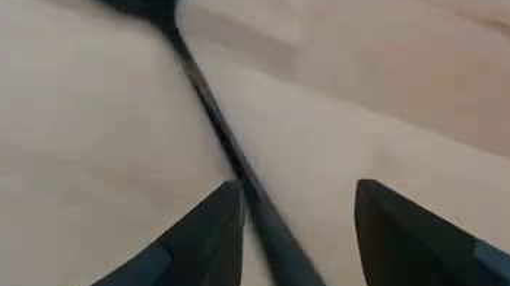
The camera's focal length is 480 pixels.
Horizontal alignment with the dark spoon near (160, 15) requires moving which way, left or right?
Going by the photo, left.
how far do I still have to push forward to be even with the dark spoon near (160, 15)
Use cm.
Approx. 5.8 centimetres.
